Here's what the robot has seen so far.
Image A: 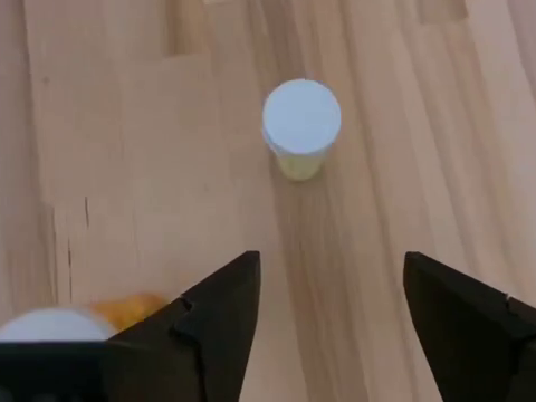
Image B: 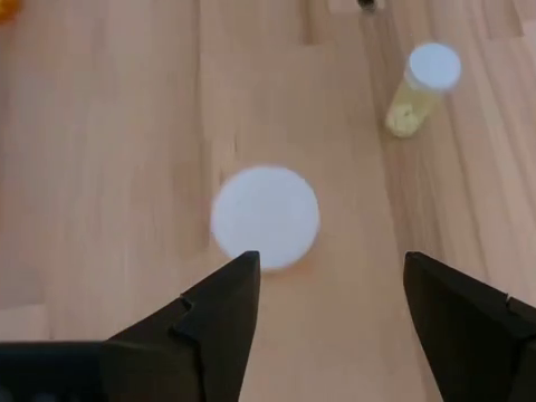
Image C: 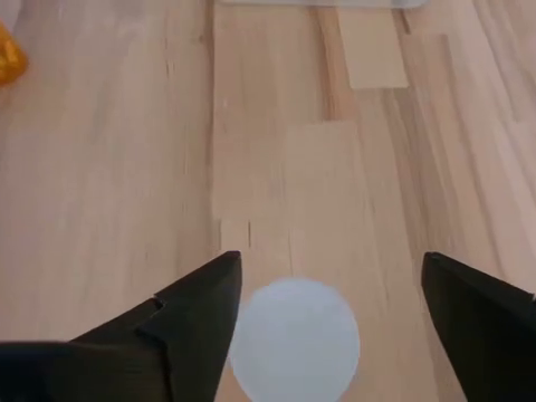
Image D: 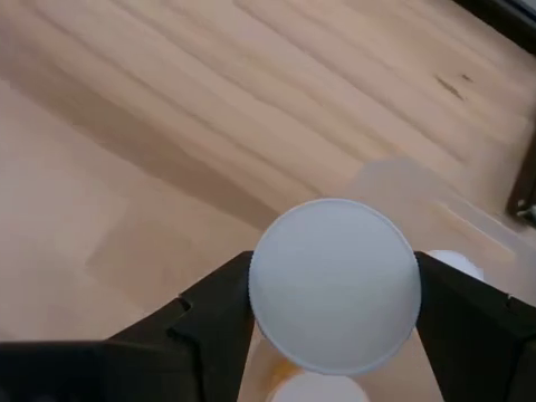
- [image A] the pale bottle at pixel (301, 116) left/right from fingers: Left: 1.1 centimetres
